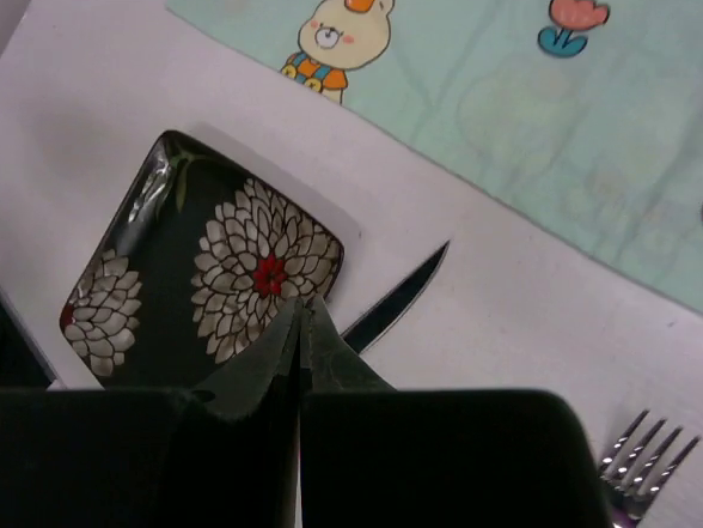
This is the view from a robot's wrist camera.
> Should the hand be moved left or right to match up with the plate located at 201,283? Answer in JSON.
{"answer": "left"}
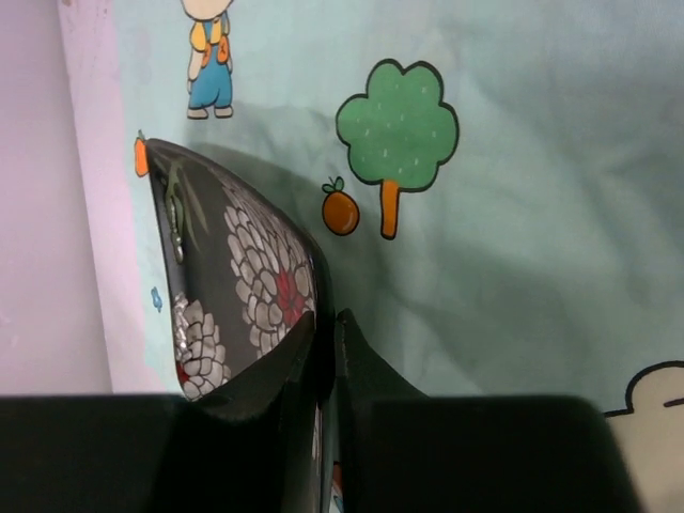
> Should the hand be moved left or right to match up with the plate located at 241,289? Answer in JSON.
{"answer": "left"}
